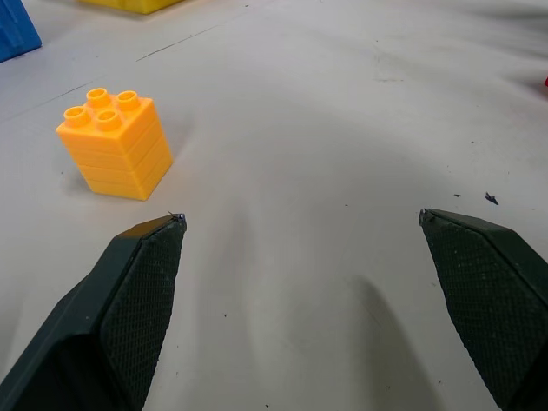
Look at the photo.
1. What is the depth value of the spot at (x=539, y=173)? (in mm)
Estimated at 162mm.
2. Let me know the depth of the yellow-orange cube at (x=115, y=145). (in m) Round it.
0.13m.
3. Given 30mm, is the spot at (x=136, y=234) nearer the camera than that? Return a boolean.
false
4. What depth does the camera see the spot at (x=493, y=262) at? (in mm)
I'd say 69mm.
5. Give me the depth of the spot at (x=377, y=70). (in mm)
Around 236mm.
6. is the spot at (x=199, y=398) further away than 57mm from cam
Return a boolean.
true
